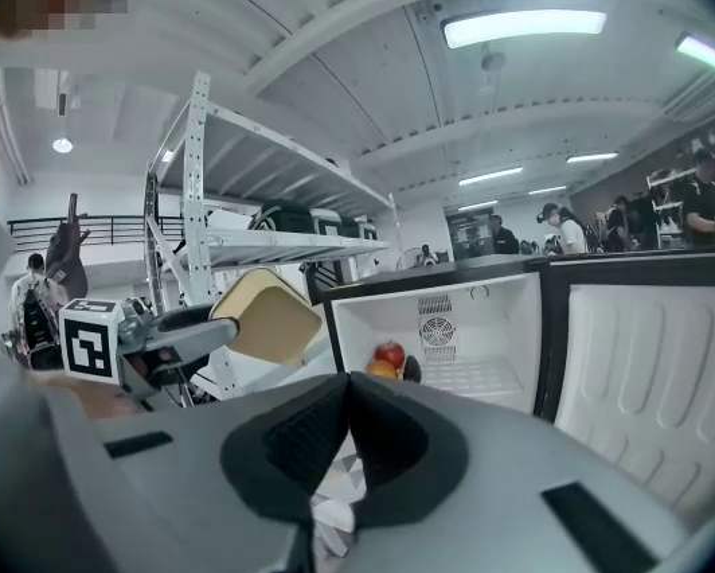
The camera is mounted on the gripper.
1. Depth check: which is nearer the camera, the surface at 355,167 or the surface at 190,117?
A) the surface at 355,167
B) the surface at 190,117
B) the surface at 190,117
2. Camera distance of the surface at 437,335?
A) 1.2 ft
B) 1.8 ft
B) 1.8 ft
3. Compute the depth of the surface at 422,178 in camera coordinates.
A) 19.5 ft
B) 12.4 ft
B) 12.4 ft
4. Using depth, how far is the surface at 426,222 from the surface at 437,335?
A) 27.3 ft
B) 15.5 ft
B) 15.5 ft
